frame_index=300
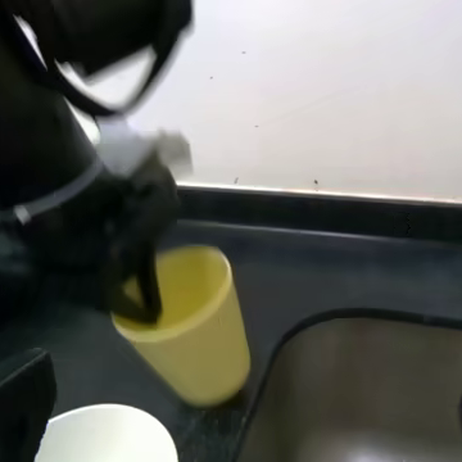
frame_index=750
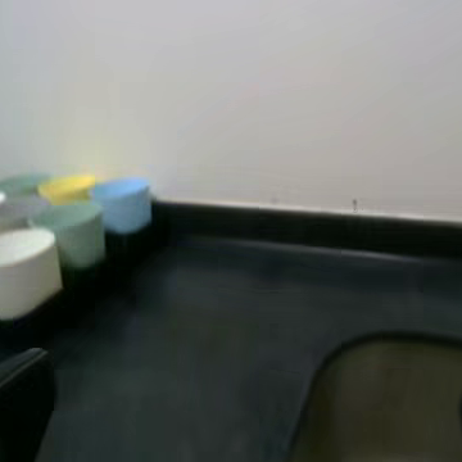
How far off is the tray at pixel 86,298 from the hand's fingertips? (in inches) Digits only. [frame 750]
16
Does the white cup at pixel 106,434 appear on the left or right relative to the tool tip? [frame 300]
left
